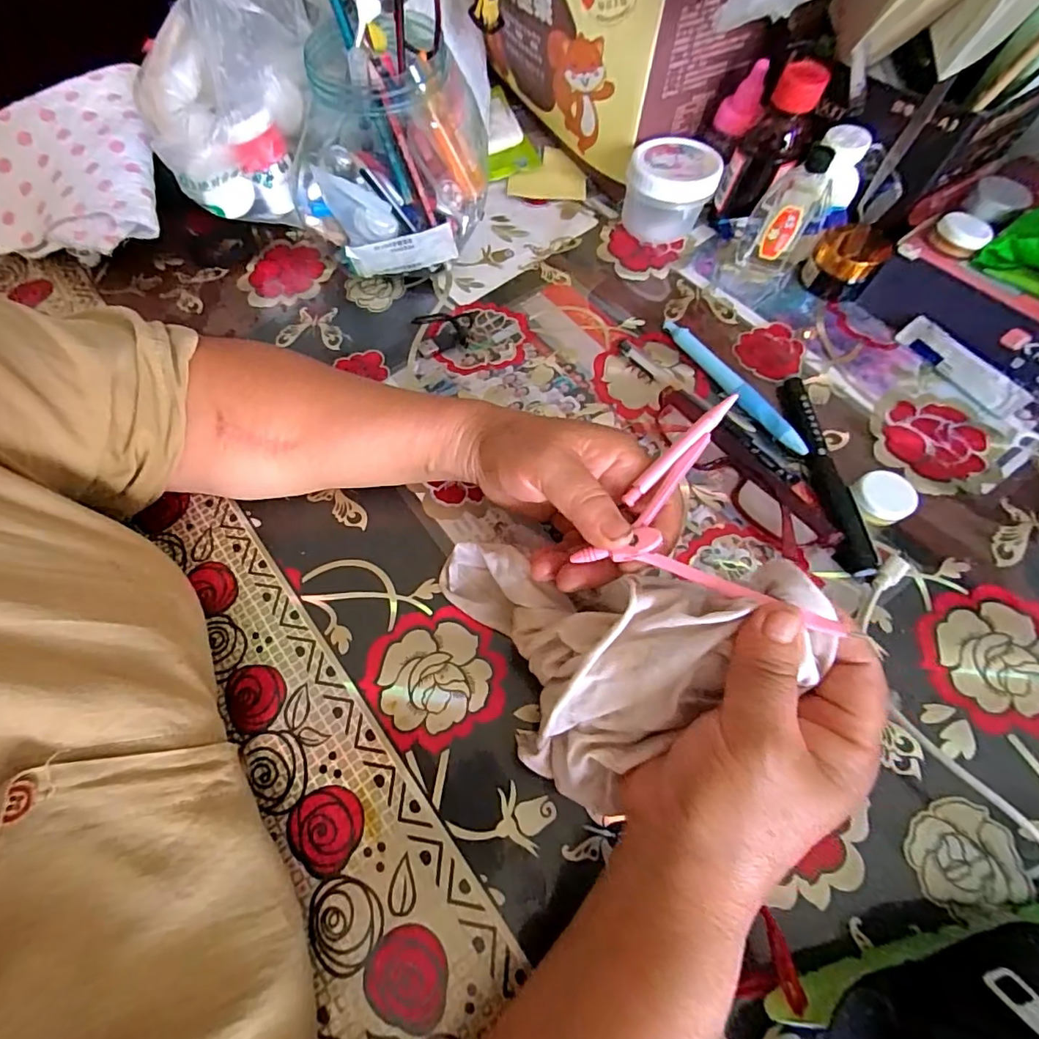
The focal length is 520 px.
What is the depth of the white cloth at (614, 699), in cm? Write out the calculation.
Opposite edges: (445, 596), (828, 599)
True size parallel to the image plane ≈ 17.5 cm
Size in pixels = √((828 − 445)² + (599 − 596)²) = 383 px
Depth = focal length × true size / size in pixels = 520 × 17.5 / 383 = 23.8 cm
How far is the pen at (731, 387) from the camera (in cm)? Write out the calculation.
Opposite edges: (664, 324), (807, 454)
True size parallel to the image plane ≈ 13.3 cm
Size in pixels = √((807 − 664)² + (454 − 324)²) = 193 px
Depth = focal length × true size / size in pixels = 520 × 13.3 / 193 = 35.8 cm
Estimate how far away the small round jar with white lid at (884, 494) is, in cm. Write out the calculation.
Opposite edges: (860, 513), (911, 483)
True size parallel to the image plane ≈ 3.5 cm
Size in pixels = √((911 − 860)² + (513 − 483)²) = 59 px
Depth = focal length × true size / size in pixels = 520 × 3.5 / 59 = 30.8 cm
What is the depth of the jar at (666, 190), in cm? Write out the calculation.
Opposite edges: (668, 136), (668, 244)
True size parallel to the image plane ≈ 8.6 cm
Size in pixels = 244 − 136 = 108 px
Depth = focal length × true size / size in pixels = 520 × 8.6 / 108 = 41.4 cm
